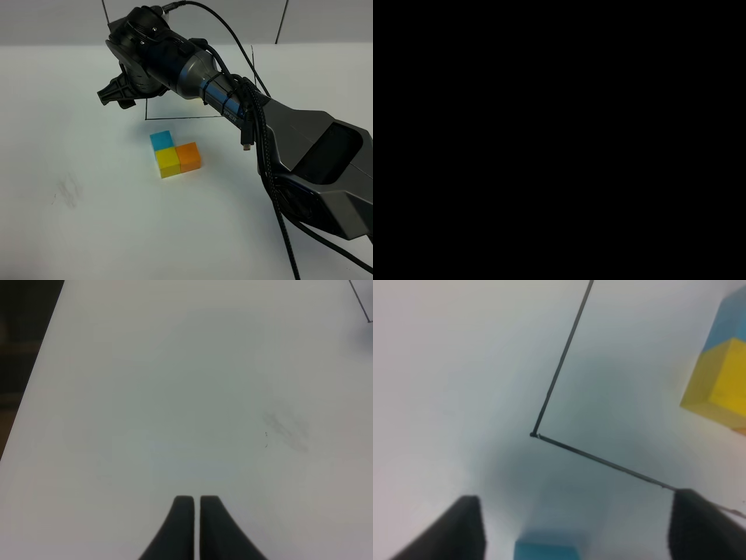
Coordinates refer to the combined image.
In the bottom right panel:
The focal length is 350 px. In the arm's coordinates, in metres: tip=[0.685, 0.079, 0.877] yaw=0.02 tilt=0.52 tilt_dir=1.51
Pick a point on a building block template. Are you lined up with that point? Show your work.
Building block template: at (720, 380)
Going straight down, the gripper lands at: (550, 487)
Offset right in the picture ~ 0.094 m
Offset up in the picture ~ 0.062 m
Picture right, in the arm's axes = (cos(yaw), sin(yaw)) = (cos(0.02), sin(0.02)) = (1.000, 0.020)
Picture up, in the arm's axes = (-sin(yaw), cos(yaw)) = (-0.020, 1.000)
Move = offset right * picture right + offset up * picture up = 0.094 * (1.000, 0.020) + 0.062 * (-0.020, 1.000) = (0.093, 0.064) m
New position = tip + move = (0.685, 0.079) + (0.093, 0.064) = (0.778, 0.143) m
Distance to move = sqrt(0.093**2 + 0.064**2) = 0.113 m
Lined up (within 0.02 m)? 0.113 >= 0.02, so no
